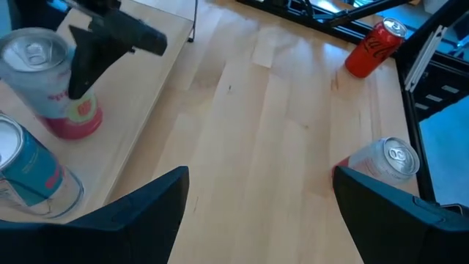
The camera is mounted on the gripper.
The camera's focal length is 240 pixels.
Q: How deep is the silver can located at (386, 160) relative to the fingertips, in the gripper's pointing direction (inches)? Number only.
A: 7.1
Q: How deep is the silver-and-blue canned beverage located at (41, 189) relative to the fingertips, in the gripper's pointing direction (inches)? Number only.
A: 2.8
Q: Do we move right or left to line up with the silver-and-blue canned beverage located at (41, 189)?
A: left
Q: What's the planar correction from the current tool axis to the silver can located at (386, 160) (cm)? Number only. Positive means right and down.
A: (+18.5, +8.2)
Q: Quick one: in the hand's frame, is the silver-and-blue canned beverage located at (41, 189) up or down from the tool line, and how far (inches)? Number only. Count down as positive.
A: +2.2
